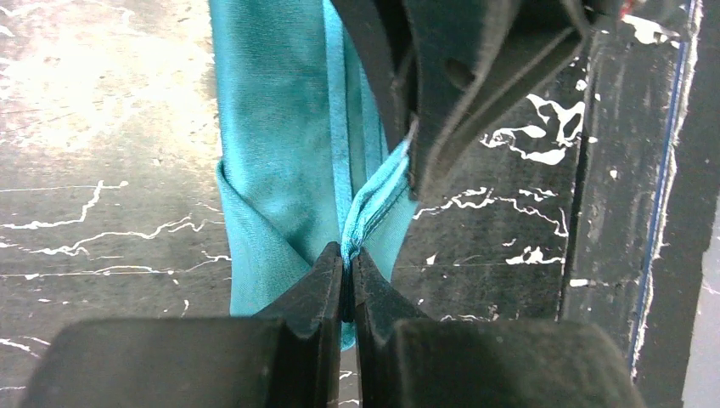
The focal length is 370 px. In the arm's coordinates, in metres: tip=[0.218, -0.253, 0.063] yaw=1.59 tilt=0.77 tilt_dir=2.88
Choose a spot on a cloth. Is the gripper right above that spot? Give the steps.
Cloth: pixel (313, 183)
Where the gripper would land: (328, 230)
Error right in the image: about -0.007 m
Error up in the image: about 0.024 m
Image right, in the arm's axes = (cos(yaw), sin(yaw)) = (cos(1.59), sin(1.59)) = (-0.019, 1.000)
Image up, in the arm's axes = (-sin(yaw), cos(yaw)) = (-1.000, -0.019)
Move = error right * image right + error up * image up = -0.007 * (-0.019, 1.000) + 0.024 * (-1.000, -0.019) = (-0.024, -0.007) m
New position = tip + move = (0.218, -0.253) + (-0.024, -0.007) = (0.194, -0.260) m
Length of the move = sqrt((-0.024)^2 + (-0.007)^2) = 0.025 m
Lined up (within 0.02 m)? 0.025 >= 0.02, so no
